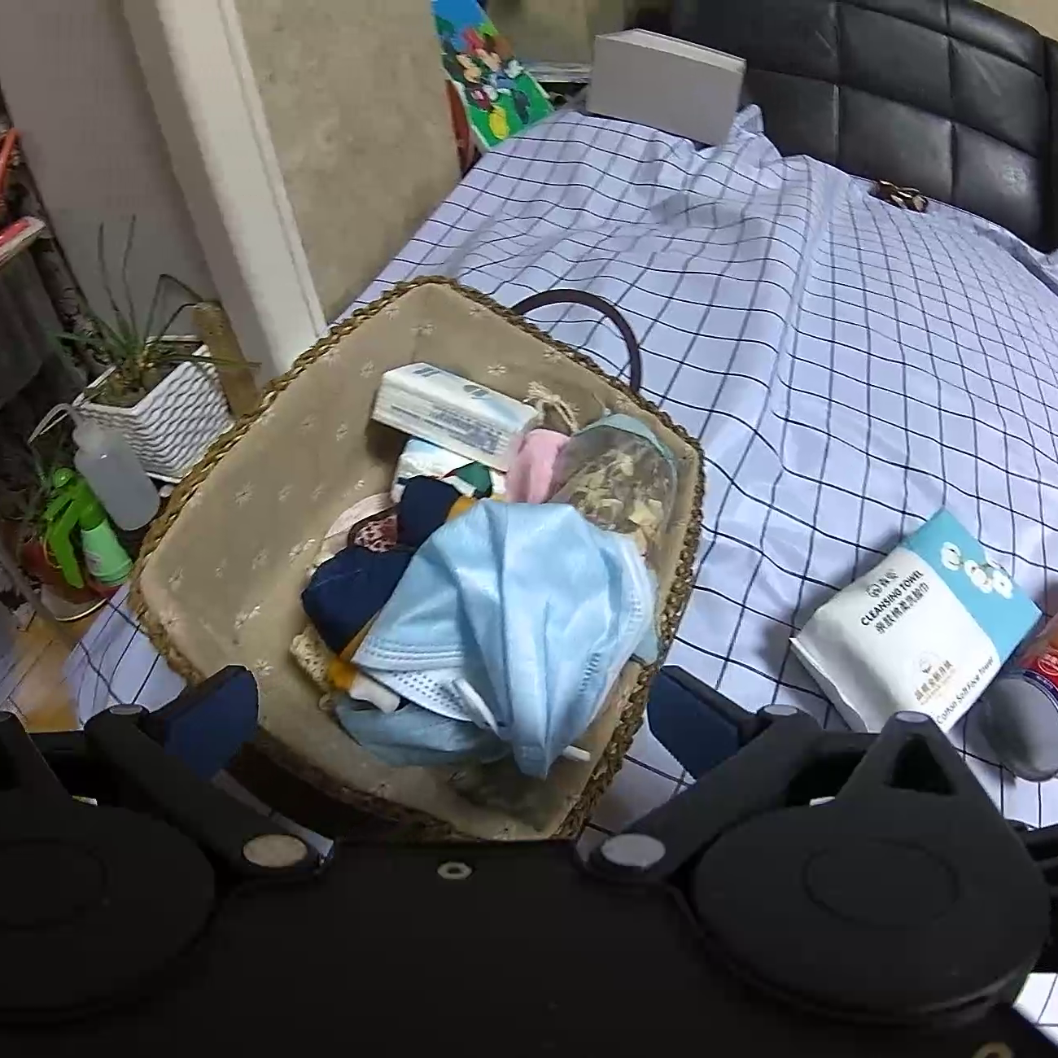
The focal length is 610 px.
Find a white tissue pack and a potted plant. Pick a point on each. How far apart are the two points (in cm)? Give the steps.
White tissue pack: at (435, 405), depth: about 28.3 cm
Potted plant: at (159, 391), depth: about 53.8 cm
Difference in the image plane: about 29.3 cm
Depth difference = 53.8 - 28.3 = 25.5 cm
Straight-line distance = sqrt(difference in the image plane^2 + depth difference^2) = sqrt(29.3^2 + 25.5^2) = 38.8 cm
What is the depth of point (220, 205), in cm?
43.0
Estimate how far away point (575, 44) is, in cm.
91.4
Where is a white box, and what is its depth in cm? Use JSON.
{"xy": [652, 79], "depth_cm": 58.7}
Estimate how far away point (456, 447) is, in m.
0.285
